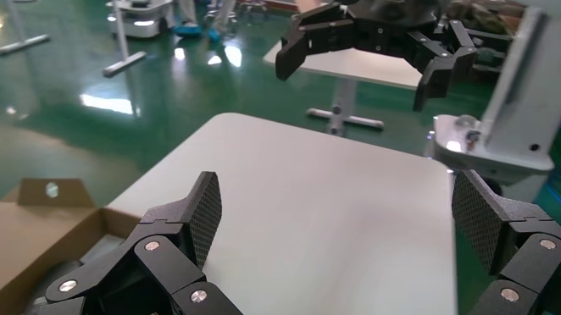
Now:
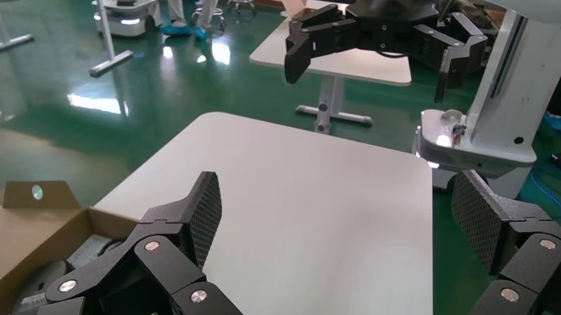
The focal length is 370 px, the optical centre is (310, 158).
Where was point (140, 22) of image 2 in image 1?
[154, 24]
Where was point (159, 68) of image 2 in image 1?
[171, 69]
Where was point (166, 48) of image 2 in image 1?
[178, 50]
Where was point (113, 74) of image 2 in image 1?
[126, 74]
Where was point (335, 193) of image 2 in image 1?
[350, 197]
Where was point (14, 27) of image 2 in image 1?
[31, 27]
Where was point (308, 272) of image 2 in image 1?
[324, 278]
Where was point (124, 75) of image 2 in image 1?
[136, 76]
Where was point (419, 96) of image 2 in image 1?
[431, 101]
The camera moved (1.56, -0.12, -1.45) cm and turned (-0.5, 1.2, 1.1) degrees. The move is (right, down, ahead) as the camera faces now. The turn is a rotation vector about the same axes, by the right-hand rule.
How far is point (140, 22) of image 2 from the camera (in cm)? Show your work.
In image 1: (154, 24)
Lens distortion: small
Without the rotation = (154, 24) rotated by (0.5, -1.2, -1.1) degrees = (142, 22)
Parallax in x = 142 - 140 = 2 px, too small to triangulate
Estimated depth ≈ 374.4 cm
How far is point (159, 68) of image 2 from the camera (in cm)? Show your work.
In image 1: (171, 69)
Lens distortion: small
Without the rotation = (171, 69) rotated by (0.5, -1.2, -1.1) degrees = (160, 68)
Parallax in x = 160 - 159 = 1 px, too small to triangulate
Estimated depth ≈ 335.0 cm
